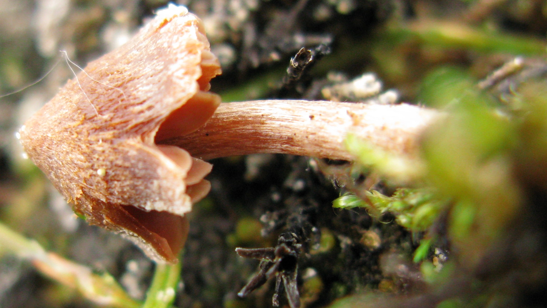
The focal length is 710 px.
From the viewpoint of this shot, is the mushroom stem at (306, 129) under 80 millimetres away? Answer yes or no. Yes
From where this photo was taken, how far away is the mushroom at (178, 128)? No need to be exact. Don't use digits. Thirty-eight millimetres
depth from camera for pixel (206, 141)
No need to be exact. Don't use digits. Thirty-nine millimetres
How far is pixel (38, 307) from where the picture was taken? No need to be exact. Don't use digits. Fifty-three millimetres
